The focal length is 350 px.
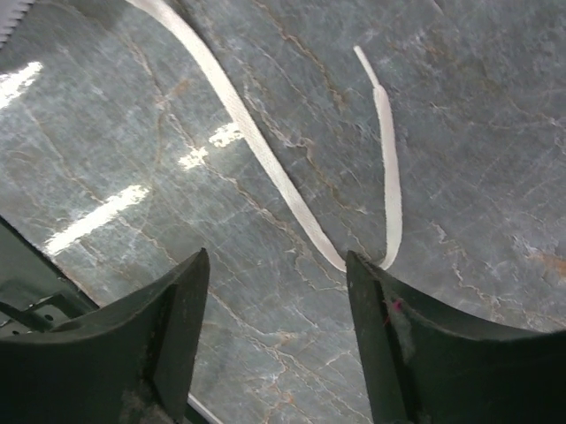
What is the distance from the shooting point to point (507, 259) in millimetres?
185

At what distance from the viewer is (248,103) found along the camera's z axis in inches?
6.26

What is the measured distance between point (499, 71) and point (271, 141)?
0.331 feet

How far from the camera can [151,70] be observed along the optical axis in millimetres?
156

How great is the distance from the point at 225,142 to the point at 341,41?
7.0cm

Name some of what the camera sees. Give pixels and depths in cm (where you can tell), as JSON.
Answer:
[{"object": "free lace", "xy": [271, 168]}, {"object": "table", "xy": [460, 132], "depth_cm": 15.4}]

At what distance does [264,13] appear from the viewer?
0.14 m

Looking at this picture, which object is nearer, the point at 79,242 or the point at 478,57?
the point at 478,57

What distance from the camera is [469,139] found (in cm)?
15.5

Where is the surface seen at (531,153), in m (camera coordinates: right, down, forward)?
(0.114, -0.027, 0.155)

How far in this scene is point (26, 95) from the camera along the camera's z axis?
169 mm

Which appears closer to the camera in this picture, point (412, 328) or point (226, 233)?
point (412, 328)

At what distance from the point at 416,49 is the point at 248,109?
7.6 centimetres

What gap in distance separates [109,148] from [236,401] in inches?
8.85

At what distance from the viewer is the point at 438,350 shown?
0.212 ft

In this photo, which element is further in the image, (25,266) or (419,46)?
(25,266)

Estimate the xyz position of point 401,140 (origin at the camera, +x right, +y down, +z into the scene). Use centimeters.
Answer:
(5.5, -3.4, 15.9)

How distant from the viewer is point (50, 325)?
248 mm
